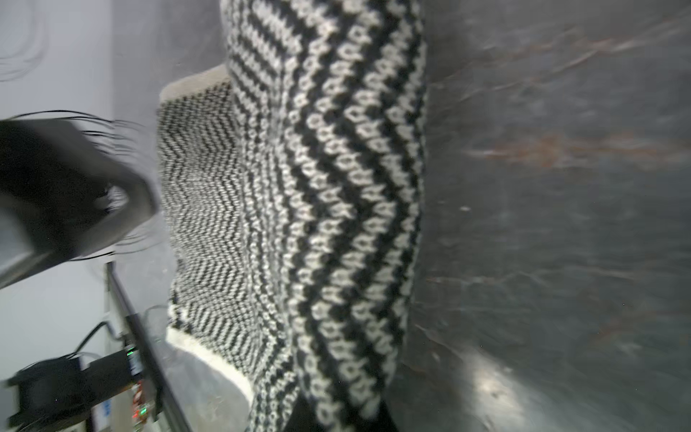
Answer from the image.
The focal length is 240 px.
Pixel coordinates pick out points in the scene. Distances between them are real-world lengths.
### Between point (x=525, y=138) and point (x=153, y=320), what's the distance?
roughly 52.1 cm

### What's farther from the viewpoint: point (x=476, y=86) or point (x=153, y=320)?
point (x=153, y=320)

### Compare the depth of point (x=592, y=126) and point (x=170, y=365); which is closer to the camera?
point (x=592, y=126)

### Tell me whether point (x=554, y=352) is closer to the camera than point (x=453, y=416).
yes

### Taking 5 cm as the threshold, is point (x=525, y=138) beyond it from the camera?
yes

